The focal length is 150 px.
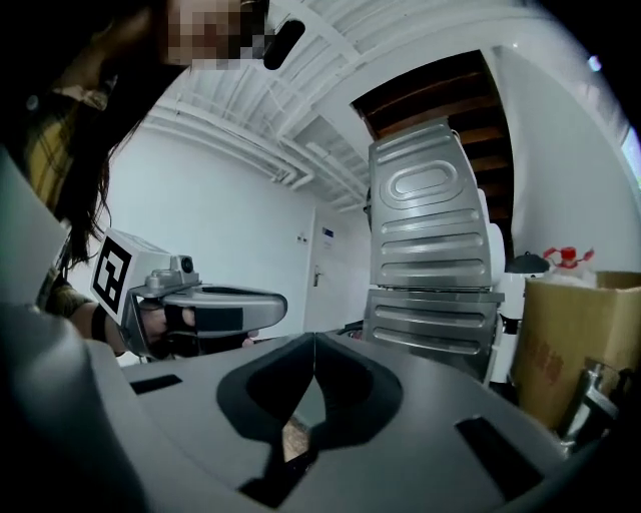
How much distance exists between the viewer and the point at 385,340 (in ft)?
1.76

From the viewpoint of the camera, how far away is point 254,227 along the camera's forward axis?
1722 mm

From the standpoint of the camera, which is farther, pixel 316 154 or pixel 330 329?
pixel 330 329

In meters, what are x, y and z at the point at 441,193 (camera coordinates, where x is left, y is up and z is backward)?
(-0.480, 0.252, -0.466)

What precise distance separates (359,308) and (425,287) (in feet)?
9.34

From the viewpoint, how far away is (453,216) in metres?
0.43

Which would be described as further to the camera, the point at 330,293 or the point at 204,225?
the point at 330,293

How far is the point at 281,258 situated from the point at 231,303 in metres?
1.89

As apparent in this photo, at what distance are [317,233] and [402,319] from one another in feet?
6.66

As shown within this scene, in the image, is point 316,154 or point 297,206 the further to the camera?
point 297,206

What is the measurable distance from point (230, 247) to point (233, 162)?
3.479ft

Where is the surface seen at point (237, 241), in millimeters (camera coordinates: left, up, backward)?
(901, 187, -1577)

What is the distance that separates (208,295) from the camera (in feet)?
0.36

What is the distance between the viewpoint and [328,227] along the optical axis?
258.2cm

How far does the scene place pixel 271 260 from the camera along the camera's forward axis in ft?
6.10

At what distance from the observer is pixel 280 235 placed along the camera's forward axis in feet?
6.42

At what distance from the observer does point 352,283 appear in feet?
9.76
